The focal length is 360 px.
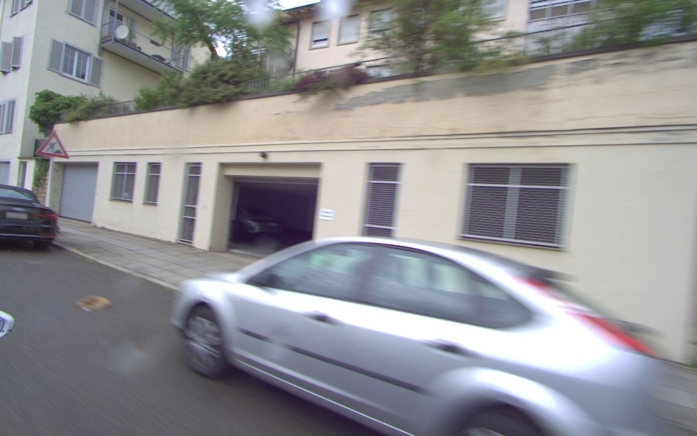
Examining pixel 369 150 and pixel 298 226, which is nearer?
pixel 369 150

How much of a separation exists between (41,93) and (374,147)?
18.8 m

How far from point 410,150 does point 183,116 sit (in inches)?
316

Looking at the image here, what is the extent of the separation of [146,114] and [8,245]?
5.90 meters

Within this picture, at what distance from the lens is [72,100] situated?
1742 centimetres

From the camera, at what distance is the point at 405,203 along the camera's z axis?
7.34 m

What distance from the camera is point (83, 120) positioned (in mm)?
15075

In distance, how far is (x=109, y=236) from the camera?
11.6 meters

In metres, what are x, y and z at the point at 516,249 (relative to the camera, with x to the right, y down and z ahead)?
(2.90, 0.37, 6.24)

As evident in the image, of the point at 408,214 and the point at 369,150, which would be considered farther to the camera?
the point at 369,150

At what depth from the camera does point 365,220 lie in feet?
26.0

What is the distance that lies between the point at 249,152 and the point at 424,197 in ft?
17.1

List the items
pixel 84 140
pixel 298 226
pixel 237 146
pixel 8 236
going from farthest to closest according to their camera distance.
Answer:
pixel 298 226 → pixel 84 140 → pixel 237 146 → pixel 8 236

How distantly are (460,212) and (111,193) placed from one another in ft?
43.5

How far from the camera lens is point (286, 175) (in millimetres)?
9421

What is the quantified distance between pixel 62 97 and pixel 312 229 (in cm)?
1366

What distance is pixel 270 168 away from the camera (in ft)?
31.8

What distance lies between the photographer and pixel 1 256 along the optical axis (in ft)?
24.2

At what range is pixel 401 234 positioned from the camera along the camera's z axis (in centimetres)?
736

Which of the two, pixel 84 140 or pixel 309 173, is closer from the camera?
pixel 309 173

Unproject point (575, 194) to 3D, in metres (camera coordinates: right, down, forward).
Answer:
(3.67, -0.52, 5.83)

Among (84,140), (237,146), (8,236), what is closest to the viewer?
(8,236)

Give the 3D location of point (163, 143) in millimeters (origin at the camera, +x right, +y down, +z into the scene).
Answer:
(-6297, -2724, 12069)
